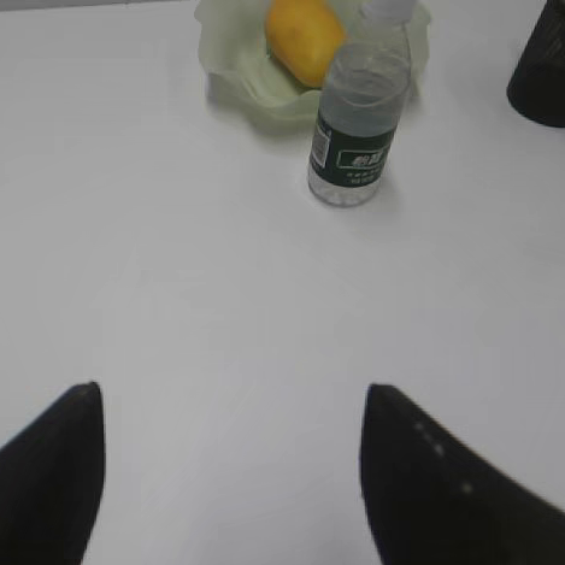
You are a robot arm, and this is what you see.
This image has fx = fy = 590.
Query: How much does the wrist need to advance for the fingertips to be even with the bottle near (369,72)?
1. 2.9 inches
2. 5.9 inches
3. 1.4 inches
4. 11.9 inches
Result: 4.
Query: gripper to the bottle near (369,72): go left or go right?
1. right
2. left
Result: 1.
